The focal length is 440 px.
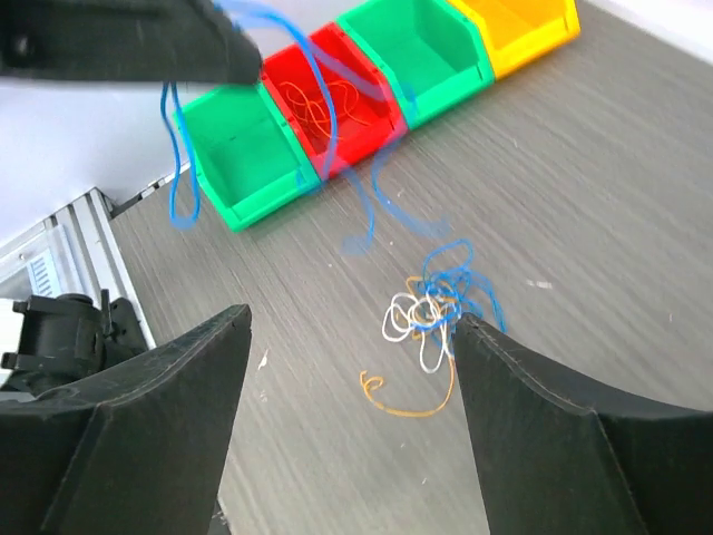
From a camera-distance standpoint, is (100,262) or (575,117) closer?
(575,117)

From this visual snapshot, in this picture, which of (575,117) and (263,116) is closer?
(575,117)

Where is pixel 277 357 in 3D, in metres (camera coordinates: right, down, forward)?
(-0.085, 0.095, 0.460)

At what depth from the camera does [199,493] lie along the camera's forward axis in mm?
105

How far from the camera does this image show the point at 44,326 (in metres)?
0.373

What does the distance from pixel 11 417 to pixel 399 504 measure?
0.384 meters

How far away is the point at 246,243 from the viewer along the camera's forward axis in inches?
21.05

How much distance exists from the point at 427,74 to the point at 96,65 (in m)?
0.514

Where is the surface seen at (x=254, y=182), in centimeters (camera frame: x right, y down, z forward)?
(-13.6, -11.1, 57.2)

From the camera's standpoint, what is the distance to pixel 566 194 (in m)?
0.462

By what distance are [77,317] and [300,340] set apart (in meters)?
0.208

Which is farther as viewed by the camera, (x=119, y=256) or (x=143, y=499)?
(x=119, y=256)

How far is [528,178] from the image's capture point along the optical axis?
1.578 feet

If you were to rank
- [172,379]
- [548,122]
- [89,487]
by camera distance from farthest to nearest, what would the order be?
[548,122], [172,379], [89,487]

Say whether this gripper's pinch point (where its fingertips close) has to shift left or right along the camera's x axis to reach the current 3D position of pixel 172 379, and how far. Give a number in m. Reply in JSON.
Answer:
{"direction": "left", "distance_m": 0.035}

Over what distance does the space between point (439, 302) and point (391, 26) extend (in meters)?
0.392

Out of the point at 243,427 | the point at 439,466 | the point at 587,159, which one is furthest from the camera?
the point at 587,159

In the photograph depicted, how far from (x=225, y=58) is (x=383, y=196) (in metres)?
0.371

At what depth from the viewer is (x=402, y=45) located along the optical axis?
61.1 cm

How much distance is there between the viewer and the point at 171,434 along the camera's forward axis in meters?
0.088

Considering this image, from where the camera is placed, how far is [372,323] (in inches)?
17.76

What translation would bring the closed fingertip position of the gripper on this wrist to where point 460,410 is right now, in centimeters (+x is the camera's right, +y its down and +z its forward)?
(9.6, 11.2, 24.6)

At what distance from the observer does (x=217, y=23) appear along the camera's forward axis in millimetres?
148

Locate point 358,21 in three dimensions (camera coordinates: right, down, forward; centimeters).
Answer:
(0.0, -31.8, 56.3)

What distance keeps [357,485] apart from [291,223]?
297 mm

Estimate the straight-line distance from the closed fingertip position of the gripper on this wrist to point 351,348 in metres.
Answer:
0.303

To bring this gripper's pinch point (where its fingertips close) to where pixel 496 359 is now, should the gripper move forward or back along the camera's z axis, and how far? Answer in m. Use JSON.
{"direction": "back", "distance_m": 0.045}
